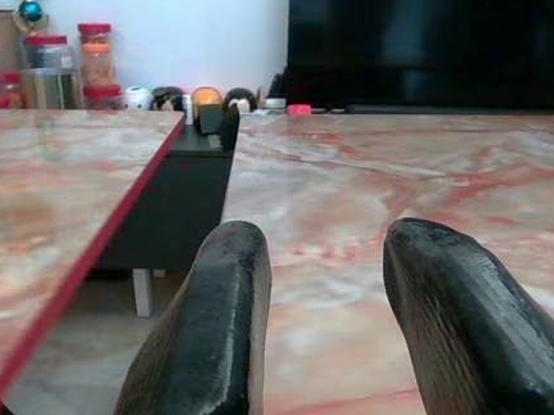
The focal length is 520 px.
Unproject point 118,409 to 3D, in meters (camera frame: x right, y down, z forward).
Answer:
(-0.019, 0.024, 0.061)

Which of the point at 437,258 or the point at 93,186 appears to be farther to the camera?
the point at 93,186

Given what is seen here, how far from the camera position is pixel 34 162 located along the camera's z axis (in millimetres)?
620

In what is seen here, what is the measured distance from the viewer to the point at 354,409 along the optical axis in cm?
24.1

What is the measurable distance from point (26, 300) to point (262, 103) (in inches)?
50.63

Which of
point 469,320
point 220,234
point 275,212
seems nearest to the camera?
point 469,320

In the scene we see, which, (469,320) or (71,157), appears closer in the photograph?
(469,320)

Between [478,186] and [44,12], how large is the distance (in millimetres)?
1468

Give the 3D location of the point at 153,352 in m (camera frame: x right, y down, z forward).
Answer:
(-0.015, 0.018, 0.064)

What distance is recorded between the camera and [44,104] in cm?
130.3

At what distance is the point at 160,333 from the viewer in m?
0.067

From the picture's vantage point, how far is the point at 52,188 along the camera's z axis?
0.529 metres

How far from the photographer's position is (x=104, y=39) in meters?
1.506

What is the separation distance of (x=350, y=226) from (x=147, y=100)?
123.0cm

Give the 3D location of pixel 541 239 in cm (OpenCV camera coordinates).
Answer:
(21.4, 2.6, 41.6)

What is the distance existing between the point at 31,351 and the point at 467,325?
0.989 feet

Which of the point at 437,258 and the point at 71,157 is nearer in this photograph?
the point at 437,258

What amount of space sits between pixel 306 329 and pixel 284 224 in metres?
0.157

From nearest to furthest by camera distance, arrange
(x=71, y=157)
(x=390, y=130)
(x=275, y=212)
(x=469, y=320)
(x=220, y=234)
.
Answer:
(x=469, y=320)
(x=220, y=234)
(x=275, y=212)
(x=71, y=157)
(x=390, y=130)

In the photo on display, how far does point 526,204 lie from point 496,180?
3.00 inches

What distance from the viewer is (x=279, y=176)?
577mm

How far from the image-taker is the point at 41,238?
412 millimetres

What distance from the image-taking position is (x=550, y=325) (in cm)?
6.5
